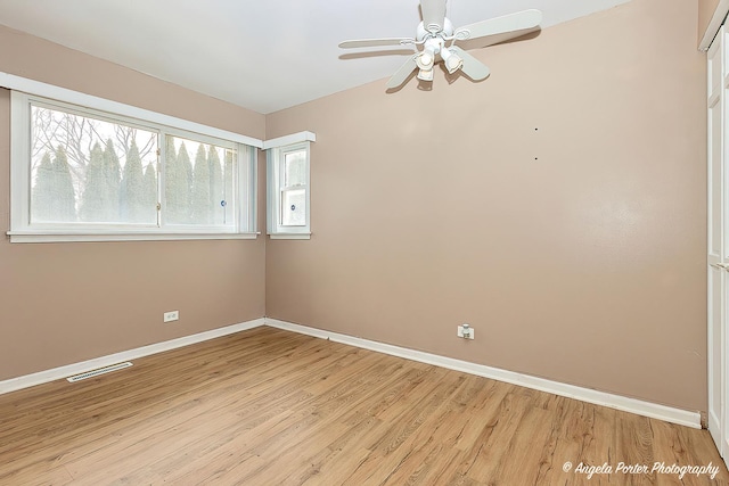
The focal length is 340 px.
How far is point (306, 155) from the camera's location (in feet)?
13.0

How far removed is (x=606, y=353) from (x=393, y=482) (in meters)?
1.74

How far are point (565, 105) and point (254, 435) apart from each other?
10.1 ft

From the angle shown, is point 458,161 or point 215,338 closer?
point 458,161

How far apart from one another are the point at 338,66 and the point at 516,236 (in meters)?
2.20

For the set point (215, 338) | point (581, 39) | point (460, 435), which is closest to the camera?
point (460, 435)

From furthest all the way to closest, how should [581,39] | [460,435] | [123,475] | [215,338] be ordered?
[215,338]
[581,39]
[460,435]
[123,475]

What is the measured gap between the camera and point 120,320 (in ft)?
10.2

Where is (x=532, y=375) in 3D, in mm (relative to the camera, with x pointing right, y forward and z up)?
(1308, 2633, -1029)

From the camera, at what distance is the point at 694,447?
1.88m

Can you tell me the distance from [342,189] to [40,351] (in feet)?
9.59

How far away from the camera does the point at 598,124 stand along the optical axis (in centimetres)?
236

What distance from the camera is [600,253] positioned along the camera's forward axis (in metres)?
2.37

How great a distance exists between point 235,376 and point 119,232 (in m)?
1.67

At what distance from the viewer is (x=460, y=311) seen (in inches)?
116

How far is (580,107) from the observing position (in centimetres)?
242

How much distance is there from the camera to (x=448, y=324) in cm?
303

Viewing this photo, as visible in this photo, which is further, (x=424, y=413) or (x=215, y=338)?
(x=215, y=338)

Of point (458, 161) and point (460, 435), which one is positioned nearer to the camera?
point (460, 435)

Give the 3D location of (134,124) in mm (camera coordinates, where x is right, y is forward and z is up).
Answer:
(-2191, 3229, 1131)

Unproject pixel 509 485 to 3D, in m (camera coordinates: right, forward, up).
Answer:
(0.70, 1.62, -1.16)

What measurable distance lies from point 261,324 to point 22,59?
3.32 metres

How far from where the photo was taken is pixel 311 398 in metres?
2.47
